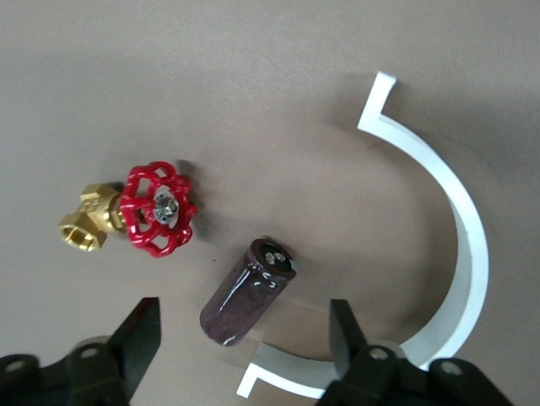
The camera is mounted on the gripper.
Q1. Taking x to grow rightward, would the offset dx = x_object - x_centre for the white curved strip be positive or negative?
Options: negative | positive
A1. positive

Q2. On the horizontal interval spanning the centers of the white curved strip and the red-handled brass valve, which end, right or left, is the white curved strip at?
Options: right | left
A2. right

Q3. Turn the picture a full 360 degrees. Is the dark shiny cylindrical capacitor now to the right or left of the red-handled brass valve?
Options: left | right
A3. right

